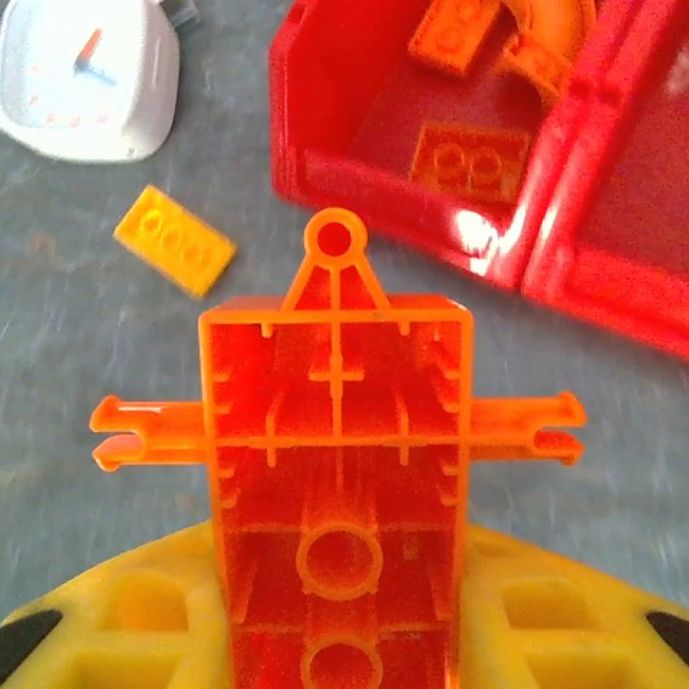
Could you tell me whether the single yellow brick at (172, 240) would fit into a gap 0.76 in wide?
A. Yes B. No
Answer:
B
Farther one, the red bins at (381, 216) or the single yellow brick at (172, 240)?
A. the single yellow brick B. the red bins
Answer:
A
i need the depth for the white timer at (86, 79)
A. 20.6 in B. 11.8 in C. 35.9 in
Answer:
B
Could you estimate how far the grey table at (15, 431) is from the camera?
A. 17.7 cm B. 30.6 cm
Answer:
B
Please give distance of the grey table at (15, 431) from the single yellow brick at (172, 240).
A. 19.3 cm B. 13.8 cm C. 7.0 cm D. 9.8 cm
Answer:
B
